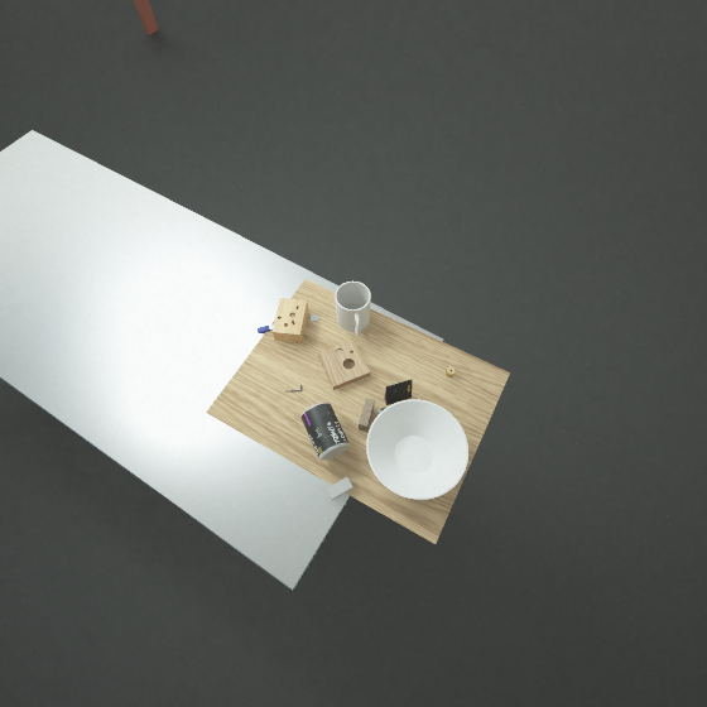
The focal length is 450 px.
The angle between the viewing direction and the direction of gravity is 28°.
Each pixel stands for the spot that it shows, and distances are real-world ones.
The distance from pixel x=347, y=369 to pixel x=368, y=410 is 4.9 inches.
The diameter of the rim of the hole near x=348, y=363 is 1.2 inches.
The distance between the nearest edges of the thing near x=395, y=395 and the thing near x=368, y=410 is 1.2 inches.
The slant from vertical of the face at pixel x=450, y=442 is 45°.
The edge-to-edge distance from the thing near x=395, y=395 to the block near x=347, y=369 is 2.7 inches.
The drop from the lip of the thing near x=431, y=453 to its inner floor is 2.4 inches.
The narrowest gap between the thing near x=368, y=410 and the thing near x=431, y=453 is 0.9 inches.
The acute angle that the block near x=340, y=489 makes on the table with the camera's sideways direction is 30°.
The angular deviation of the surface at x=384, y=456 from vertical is 46°.
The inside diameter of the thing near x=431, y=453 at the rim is 8.3 inches.
